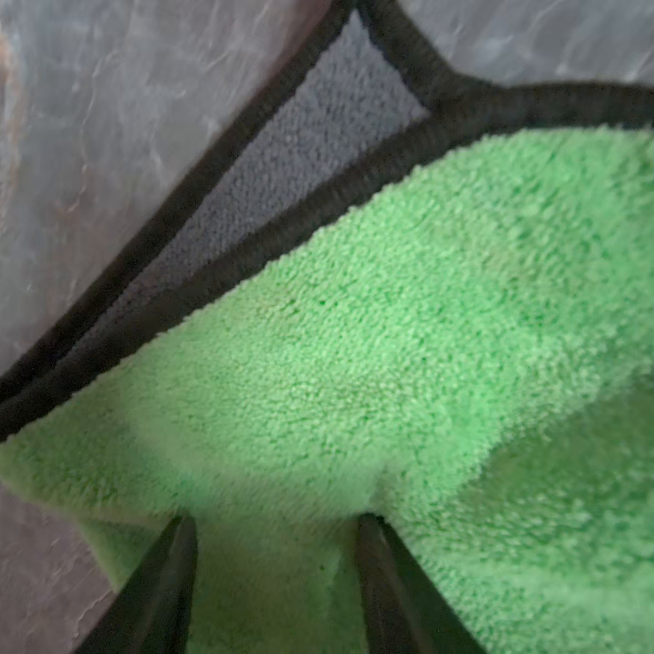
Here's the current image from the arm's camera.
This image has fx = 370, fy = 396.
The lateral shift required before the jaws line up with the green cloth at (512, 366) is 0.04 metres right.
In my own camera frame, to point at the green cloth at (512, 366) I have to go up.
